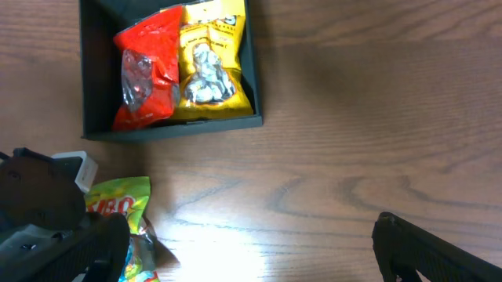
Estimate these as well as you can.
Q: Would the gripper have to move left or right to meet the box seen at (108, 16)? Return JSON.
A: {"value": "left"}
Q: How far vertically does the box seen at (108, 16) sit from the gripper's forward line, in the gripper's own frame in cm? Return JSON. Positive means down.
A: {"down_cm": -8.2}
